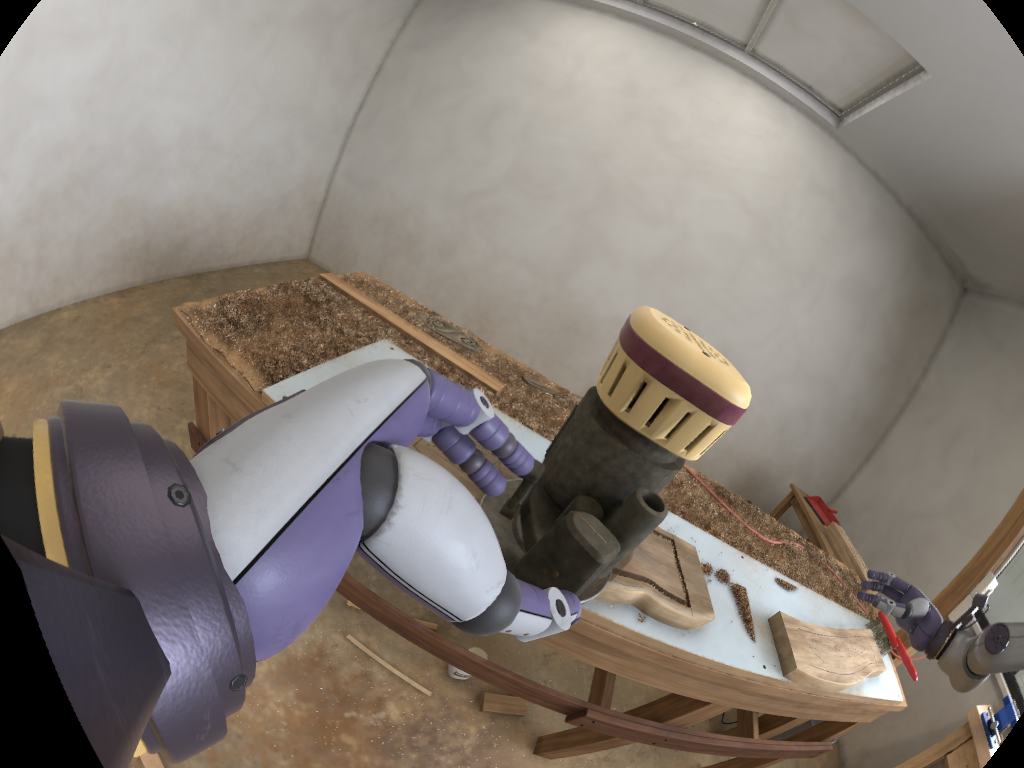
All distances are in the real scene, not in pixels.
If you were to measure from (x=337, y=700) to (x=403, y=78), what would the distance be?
11.308ft

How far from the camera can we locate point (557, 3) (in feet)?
5.021

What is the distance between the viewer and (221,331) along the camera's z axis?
0.451m

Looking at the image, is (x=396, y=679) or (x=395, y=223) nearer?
(x=396, y=679)

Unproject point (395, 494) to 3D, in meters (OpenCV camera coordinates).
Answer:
(-0.026, 0.025, 0.077)

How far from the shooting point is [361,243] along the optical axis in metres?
2.572

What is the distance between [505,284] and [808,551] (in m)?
2.174

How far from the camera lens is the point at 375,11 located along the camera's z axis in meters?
1.544

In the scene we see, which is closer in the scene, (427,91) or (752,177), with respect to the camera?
(752,177)

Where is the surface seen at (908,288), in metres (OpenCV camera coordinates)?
(2.787, -0.671, 1.413)

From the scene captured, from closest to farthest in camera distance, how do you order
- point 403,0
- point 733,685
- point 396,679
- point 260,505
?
point 260,505 < point 733,685 < point 396,679 < point 403,0

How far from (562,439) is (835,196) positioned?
263.5 cm

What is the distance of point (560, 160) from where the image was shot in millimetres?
1977

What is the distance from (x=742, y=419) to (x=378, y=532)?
103.31 inches

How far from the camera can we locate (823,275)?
65.75 inches

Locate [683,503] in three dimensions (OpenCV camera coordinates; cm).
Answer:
(34.5, 24.0, 65.5)

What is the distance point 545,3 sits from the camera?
155.0 centimetres

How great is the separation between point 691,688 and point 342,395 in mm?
625

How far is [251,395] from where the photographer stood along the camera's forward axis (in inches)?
15.74

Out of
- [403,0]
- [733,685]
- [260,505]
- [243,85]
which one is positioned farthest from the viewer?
[403,0]

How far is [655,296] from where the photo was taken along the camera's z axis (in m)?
2.092

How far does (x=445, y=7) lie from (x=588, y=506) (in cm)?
335.9

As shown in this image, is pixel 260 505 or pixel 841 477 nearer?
pixel 260 505
